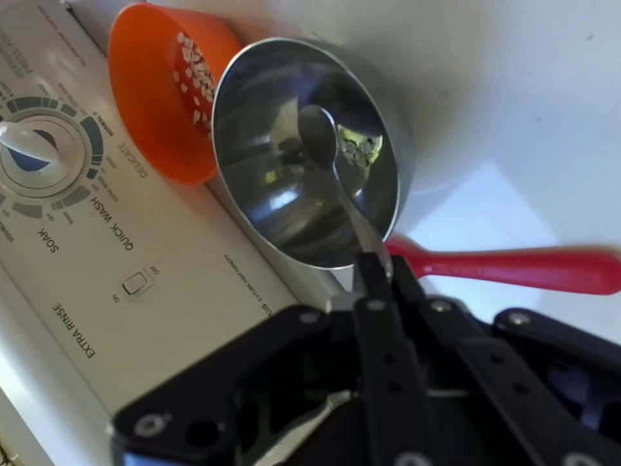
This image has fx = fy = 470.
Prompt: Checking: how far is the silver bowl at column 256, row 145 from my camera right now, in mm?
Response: approximately 275 mm

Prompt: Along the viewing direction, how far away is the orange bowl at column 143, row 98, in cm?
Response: approximately 36 cm

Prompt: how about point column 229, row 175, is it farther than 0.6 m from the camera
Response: nope

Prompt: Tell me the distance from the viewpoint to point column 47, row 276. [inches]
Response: approximately 13 in

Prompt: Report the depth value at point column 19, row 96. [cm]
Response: approximately 35 cm

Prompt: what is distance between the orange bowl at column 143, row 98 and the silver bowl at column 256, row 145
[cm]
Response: approximately 13 cm

